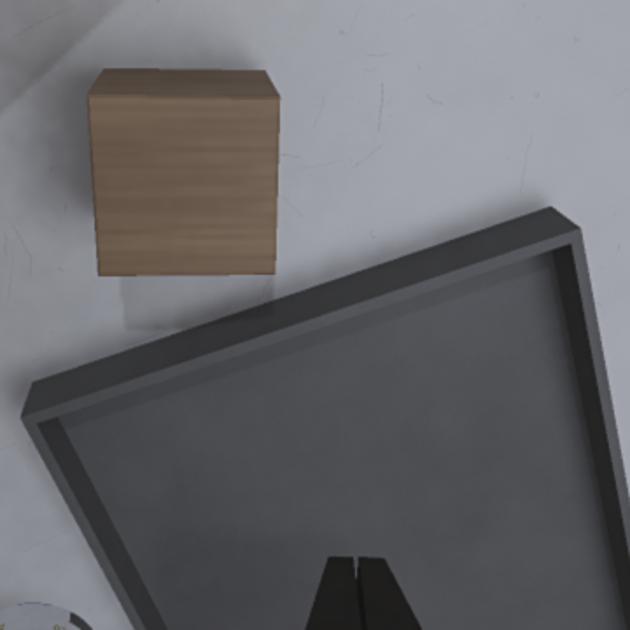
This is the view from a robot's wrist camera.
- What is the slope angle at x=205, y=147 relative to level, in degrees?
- 0°
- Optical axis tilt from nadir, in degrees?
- 25°
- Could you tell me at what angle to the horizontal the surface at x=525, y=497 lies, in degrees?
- 0°
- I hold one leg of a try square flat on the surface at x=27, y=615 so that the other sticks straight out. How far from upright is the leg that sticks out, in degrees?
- 87°
